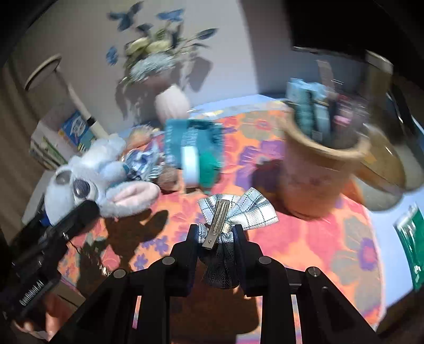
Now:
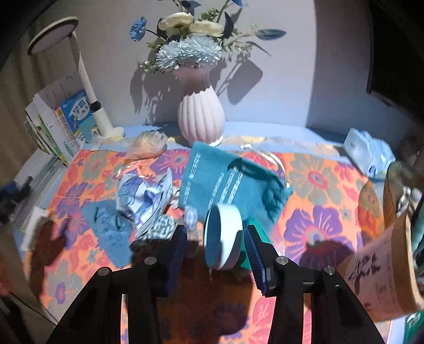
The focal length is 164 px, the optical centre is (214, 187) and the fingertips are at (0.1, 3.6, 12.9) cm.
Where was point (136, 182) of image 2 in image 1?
[134, 153]
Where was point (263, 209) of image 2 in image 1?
[212, 145]
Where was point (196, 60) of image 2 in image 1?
[157, 70]
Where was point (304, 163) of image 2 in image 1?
[252, 117]
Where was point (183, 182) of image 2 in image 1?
[165, 146]
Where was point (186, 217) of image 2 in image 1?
[167, 159]
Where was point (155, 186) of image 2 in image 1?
[147, 151]
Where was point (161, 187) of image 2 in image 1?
[151, 151]
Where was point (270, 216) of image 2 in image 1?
[216, 147]
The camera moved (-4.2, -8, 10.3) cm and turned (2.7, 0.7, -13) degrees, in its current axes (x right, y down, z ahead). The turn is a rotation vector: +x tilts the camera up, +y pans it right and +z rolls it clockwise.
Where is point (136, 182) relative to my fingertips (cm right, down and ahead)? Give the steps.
Same point in image 1: (134, 153)
Lens distortion: too large to triangulate
Depth by eye ≈ 18.6 cm
Right of the camera ≈ -9.6 cm
Down from the camera ≈ -0.7 cm
Offset = (right, down, depth) − fingertips = (-9.6, -0.7, 18.6) − (0.1, 3.6, 12.9) = (-9.7, -4.3, 5.7) cm
Would the fingertips close on that exact spot? no
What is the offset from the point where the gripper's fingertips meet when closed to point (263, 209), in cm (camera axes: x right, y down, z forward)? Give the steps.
Same point in image 1: (212, 145)
Lens distortion: small
Without the rotation = (212, 145) rotated by (-2.7, -0.7, 13) degrees = (219, 153)
Shift in y = 153 − 209 = -56 px
Pixels from centre = 153 − 187 = -34 px
Depth = (focal length × move down − pixels from centre × move ahead) / shift = (164 × (-8) − (-34) × 10.3) / (-56) = (-1312 − (-350.2)) / (-56) = -961.8 / (-56) = 17.2 cm
Right of the camera ≈ 5.4 cm
Down from the camera ≈ 2.4 cm
Offset = (right, down, depth) − fingertips = (5.4, 2.4, 17.2) − (0.1, 3.6, 12.9) = (5.3, -1.2, 4.3) cm
Would the fingertips close on that exact spot? no
